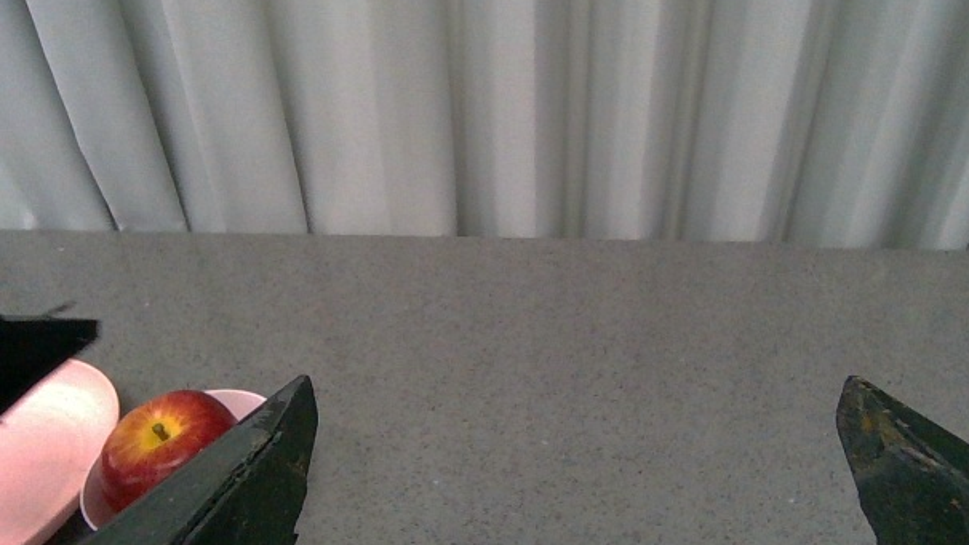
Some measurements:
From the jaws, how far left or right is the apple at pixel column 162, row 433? It comes to 20.5 cm left.
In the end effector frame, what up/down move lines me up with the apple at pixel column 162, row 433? Nudge it 19.8 cm down.
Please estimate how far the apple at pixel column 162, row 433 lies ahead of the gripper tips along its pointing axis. Roughly 17.9 cm.
